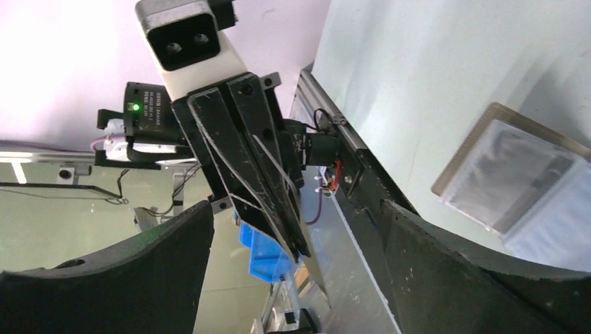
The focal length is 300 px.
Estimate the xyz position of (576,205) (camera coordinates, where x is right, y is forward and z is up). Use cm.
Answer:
(20.4, 21.8, -2.8)

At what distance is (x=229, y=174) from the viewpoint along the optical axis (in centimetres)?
21.9

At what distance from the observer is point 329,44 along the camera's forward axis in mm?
653

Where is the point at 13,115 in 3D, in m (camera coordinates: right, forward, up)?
(-0.660, 0.707, 0.121)

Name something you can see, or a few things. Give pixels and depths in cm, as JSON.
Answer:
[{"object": "blue bin", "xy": [257, 253], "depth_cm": 78.8}]

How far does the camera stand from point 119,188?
2.965ft

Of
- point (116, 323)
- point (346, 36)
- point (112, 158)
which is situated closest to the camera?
point (116, 323)

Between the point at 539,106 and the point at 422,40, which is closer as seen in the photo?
the point at 539,106

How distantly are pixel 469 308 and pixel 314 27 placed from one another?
768 mm

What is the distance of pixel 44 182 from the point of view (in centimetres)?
79.2

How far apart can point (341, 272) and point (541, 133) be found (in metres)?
0.40

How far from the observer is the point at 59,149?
793 mm

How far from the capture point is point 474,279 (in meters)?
0.07

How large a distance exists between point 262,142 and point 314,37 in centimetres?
64.2

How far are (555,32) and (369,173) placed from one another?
0.943ft

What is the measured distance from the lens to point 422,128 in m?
0.38

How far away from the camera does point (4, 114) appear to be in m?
0.70

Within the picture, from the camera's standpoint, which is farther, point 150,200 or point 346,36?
point 150,200
